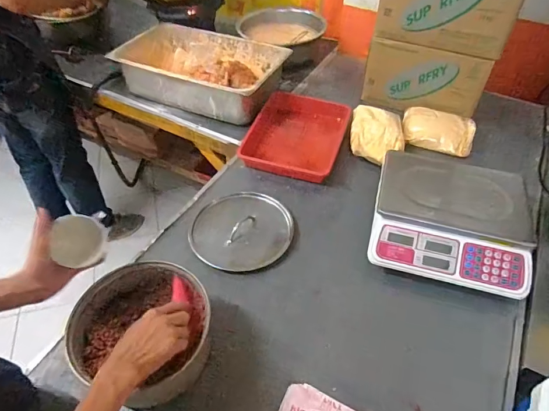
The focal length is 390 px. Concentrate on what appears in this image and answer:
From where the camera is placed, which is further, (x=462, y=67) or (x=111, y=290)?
(x=462, y=67)

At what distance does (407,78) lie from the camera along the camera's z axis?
1207 millimetres

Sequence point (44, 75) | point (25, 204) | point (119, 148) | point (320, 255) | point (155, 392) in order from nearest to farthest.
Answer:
point (155, 392), point (320, 255), point (44, 75), point (119, 148), point (25, 204)

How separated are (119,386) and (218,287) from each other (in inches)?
13.56

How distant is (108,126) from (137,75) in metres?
0.76

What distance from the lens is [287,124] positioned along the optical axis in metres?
1.25

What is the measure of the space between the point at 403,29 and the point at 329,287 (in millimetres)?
776

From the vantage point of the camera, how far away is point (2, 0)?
1053mm

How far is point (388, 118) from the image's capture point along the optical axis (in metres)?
1.15

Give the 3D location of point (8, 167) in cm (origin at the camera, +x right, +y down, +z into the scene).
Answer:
(-151.5, -21.4, 221.6)

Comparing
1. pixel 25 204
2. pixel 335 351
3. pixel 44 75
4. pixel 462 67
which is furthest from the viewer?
pixel 25 204

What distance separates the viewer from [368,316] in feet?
2.62

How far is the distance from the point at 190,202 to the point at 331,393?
566 millimetres

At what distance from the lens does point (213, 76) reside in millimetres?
1263

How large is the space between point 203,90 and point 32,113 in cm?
63.1

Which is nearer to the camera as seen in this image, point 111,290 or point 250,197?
point 111,290

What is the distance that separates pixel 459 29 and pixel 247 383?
1031 millimetres

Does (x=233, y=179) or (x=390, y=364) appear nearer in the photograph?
(x=390, y=364)

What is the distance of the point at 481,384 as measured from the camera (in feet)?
2.33

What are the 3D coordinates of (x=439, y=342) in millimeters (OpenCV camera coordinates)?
(323, 268, 760)

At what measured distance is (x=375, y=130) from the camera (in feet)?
3.74

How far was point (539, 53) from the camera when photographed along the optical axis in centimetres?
128.0

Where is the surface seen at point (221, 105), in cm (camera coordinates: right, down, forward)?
(-16.5, -31.3, 122.0)
